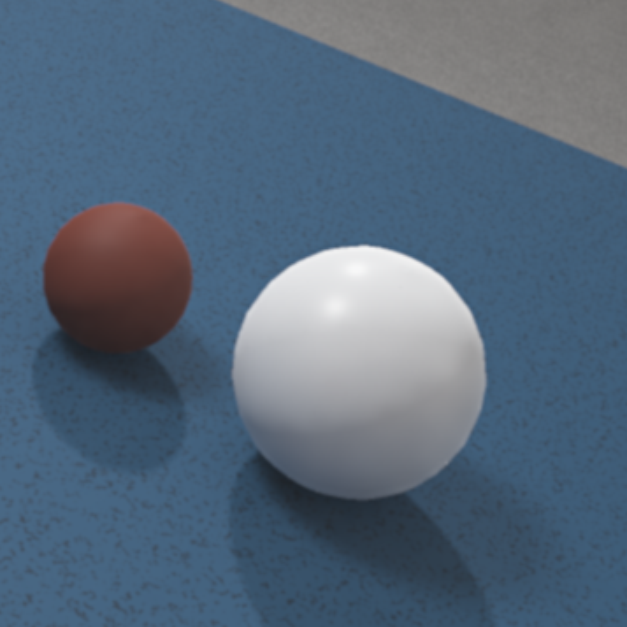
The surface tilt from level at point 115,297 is 75 degrees.
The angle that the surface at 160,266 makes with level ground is 48 degrees.
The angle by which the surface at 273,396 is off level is 90 degrees.
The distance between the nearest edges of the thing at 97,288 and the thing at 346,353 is 2.1 cm.
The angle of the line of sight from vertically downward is 62 degrees.
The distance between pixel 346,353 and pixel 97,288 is 7.7 cm.
